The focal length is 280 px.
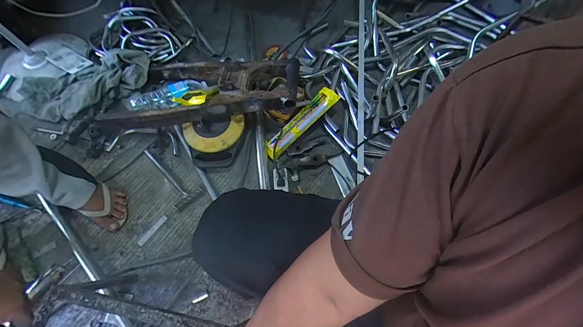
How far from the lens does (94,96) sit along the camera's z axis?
36.82 inches

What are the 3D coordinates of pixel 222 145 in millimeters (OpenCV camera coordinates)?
(-217, -56, 863)

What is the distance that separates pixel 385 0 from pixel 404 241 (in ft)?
3.378

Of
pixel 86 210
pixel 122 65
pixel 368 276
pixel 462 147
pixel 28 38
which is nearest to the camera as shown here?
pixel 462 147

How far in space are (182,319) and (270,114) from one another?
2.029ft

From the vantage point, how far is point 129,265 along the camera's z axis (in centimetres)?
80.3

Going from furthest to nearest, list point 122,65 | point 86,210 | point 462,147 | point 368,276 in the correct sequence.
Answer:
point 122,65
point 86,210
point 368,276
point 462,147

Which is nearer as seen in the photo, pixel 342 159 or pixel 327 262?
pixel 327 262

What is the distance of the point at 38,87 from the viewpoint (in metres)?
0.986

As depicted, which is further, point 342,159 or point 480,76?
point 342,159

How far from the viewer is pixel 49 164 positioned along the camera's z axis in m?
0.741

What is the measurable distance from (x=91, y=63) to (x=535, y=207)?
4.266 feet

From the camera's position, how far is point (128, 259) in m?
0.812

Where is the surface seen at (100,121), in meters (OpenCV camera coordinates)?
(-0.592, -0.129, 0.854)

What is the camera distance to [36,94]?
3.226ft

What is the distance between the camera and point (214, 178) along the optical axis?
2.956ft

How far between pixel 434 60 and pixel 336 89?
347 mm

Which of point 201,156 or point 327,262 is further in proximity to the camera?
point 201,156

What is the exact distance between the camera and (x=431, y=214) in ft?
0.673

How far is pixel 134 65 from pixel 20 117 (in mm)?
469

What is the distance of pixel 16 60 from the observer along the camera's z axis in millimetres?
1002

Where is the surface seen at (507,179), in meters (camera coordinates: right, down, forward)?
(0.125, 0.010, 0.159)

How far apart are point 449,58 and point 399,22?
0.723 feet
